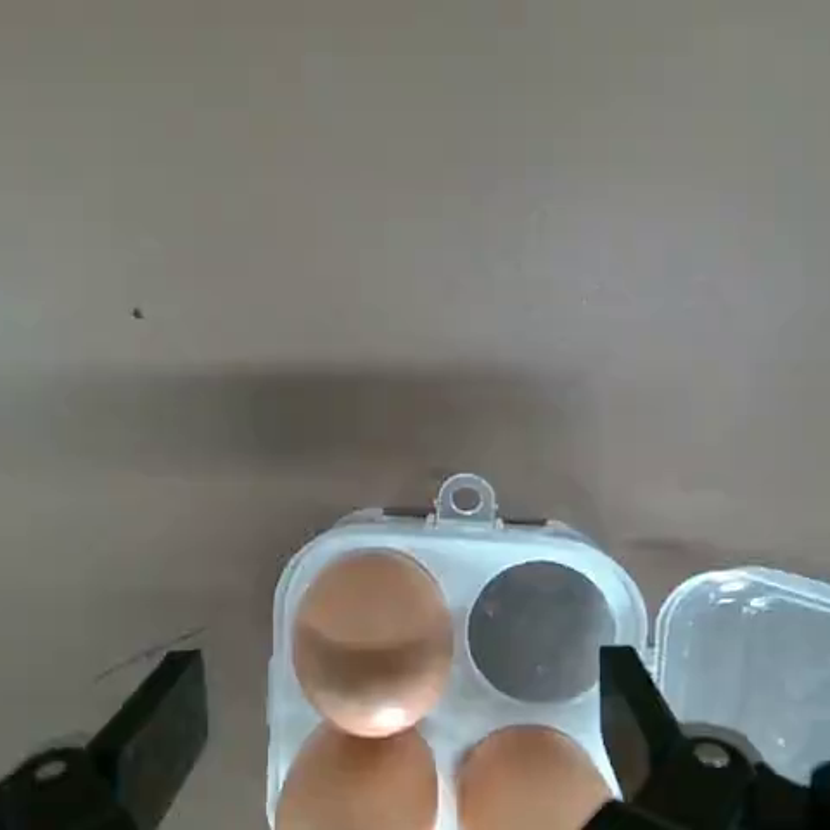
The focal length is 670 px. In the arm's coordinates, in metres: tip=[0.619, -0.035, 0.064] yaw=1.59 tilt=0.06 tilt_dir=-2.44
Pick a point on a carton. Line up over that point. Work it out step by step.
Carton: at (462, 517)
Where the gripper would land: (414, 627)
Offset right in the picture ≈ 0.011 m
Offset up in the picture ≈ 0.024 m
Picture right, in the arm's axes = (cos(yaw), sin(yaw)) = (cos(1.59), sin(1.59)) = (-0.019, 1.000)
Picture up, in the arm's axes = (-sin(yaw), cos(yaw)) = (-1.000, -0.019)
Move = offset right × picture right + offset up × picture up = 0.011 × (-0.019, 1.000) + 0.024 × (-1.000, -0.019) = (-0.024, 0.011) m
New position = tip + move = (0.619, -0.035) + (-0.024, 0.011) = (0.595, -0.024) m
Distance to move = √((-0.024)² + 0.011²) = 0.026 m
Already lined up (within 0.02 m)? 0.026 ≥ 0.02, so no
